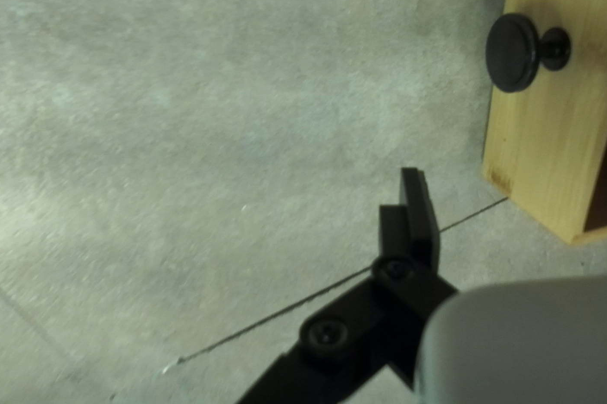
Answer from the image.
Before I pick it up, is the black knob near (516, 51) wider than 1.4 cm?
Yes

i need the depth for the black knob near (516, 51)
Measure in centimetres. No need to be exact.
18

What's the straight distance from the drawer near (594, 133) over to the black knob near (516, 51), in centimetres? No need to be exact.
4

